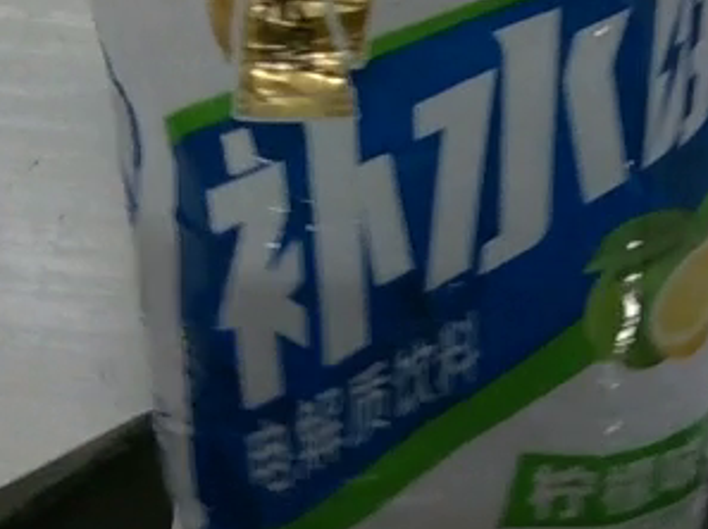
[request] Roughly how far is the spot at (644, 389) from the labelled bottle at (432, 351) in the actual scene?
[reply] 2.1 cm.
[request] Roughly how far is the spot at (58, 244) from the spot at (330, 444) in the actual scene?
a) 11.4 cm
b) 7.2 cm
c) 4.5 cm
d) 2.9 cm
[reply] b
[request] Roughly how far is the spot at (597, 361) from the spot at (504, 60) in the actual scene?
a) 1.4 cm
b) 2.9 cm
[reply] b
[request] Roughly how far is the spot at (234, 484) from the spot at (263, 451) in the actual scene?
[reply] 0.6 cm.
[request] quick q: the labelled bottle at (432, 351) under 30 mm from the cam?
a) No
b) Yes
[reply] a
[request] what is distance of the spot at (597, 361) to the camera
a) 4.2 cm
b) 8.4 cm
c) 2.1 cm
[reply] b
